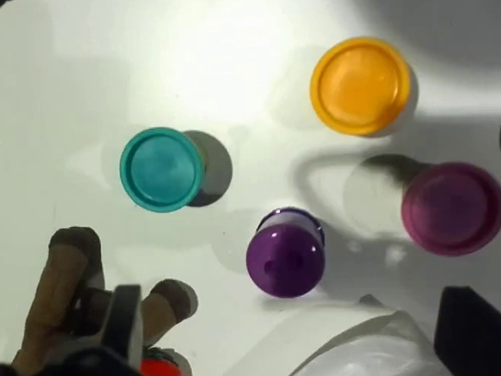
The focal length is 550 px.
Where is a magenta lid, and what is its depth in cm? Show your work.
Location: (454, 201)
Edges: (453, 163), (453, 255)
Span in pixels = 255 − 163 = 92 px
Real span ≈ 5.0 cm
Depth = focal length × real span / span in pixels = 550 × 5.0 / 92 = 29.9 cm
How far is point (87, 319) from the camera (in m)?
0.394
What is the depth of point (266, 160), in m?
0.368
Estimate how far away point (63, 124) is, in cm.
39.8
